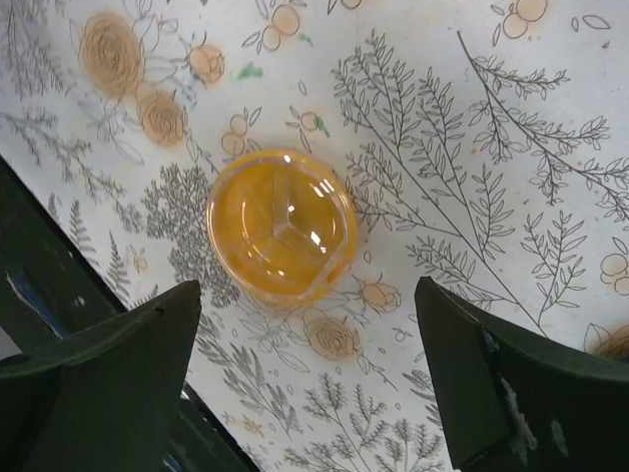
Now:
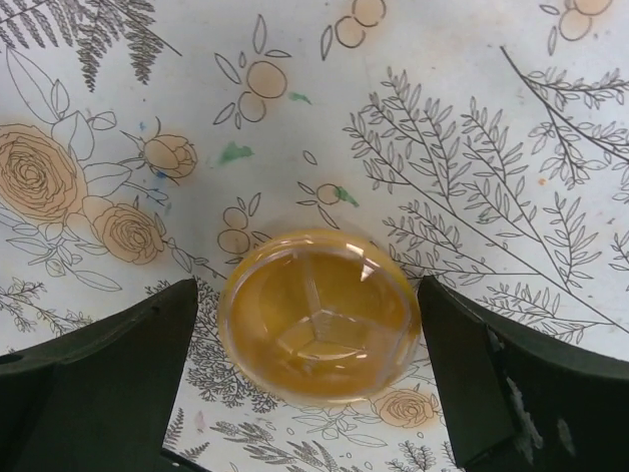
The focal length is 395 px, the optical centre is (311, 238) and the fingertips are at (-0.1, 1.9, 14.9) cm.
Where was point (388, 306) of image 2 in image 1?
[333, 229]
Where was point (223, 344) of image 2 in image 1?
[205, 231]
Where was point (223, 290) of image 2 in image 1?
[214, 183]
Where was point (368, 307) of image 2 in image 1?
[318, 226]
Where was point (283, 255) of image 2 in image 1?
[265, 165]
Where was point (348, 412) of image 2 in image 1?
[284, 327]
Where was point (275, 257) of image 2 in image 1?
[259, 165]
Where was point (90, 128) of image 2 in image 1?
[159, 29]
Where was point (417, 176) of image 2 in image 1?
[378, 123]
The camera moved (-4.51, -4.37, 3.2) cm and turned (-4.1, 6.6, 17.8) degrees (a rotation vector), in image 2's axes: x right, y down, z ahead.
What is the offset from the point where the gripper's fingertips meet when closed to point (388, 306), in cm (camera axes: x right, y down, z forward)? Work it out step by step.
Same point in image 1: (333, 229)
Lens distortion: small
Corrected for the turn = (333, 229) rotated by (4.1, -6.6, -17.8) degrees = (280, 202)
Parallax in x = 280 - 388 = -108 px
Pixels from centre = 280 - 311 = -31 px
Depth = (focal length · move right - pixels from centre · move ahead) / parallax = (395 · (-4.51) - (-31) · 3.2) / (-108) = (-1781.45 - (-99.2)) / (-108) = -1682.25 / (-108) = 15.6 cm
Right of the camera = (x - centre x) · depth / focal length = (388 - 311) · 15.6 / 395 = 3.0 cm
Down from the camera = (y - centre y) · depth / focal length = (306 - 238) · 15.6 / 395 = 2.7 cm
From the fingertips = (right, down, depth) - fingertips = (3.0, 2.7, 15.6) - (-0.1, 1.9, 14.9) = (3.1, 0.8, 0.7) cm
Between the fingers? maybe
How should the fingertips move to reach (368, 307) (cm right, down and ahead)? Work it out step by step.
Same point in image 1: (318, 226)
Lens distortion: small
Corrected for the turn = (318, 226) rotated by (4.1, -6.6, -17.8) degrees = (265, 203)
Parallax in y = 203 - 307 = -104 px
Pixels from centre = 203 - 238 = -35 px
Depth = (focal length · move down - pixels from centre · move ahead) / parallax = (395 · (-4.37) - (-35) · 3.2) / (-104) = (-1726.15 - (-112)) / (-104) = -1614.15 / (-104) = 15.5 cm
Right of the camera = (x - centre x) · depth / focal length = (368 - 311) · 15.5 / 395 = 2.2 cm
Down from the camera = (y - centre y) · depth / focal length = (307 - 238) · 15.5 / 395 = 2.7 cm
From the fingertips = (right, down, depth) - fingertips = (2.2, 2.7, 15.5) - (-0.1, 1.9, 14.9) = (2.3, 0.8, 0.6) cm
Between the fingers? maybe
